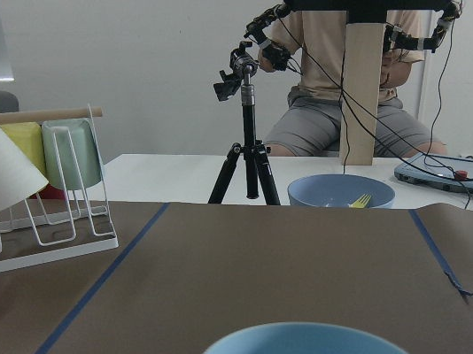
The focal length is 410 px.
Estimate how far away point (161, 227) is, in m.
0.603
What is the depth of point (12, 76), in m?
2.476
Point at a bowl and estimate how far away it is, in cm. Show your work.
Position in the image: (338, 190)
Endpoints: (288, 189), (393, 191)
Size in the image = sqrt((393 - 288)^2 + (191 - 189)^2) = 105 px
True size: about 19.6 cm
Distance = focal length * true size / size in the image = 410 * 19.6 / 105 = 76.5 cm
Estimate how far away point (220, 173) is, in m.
0.731
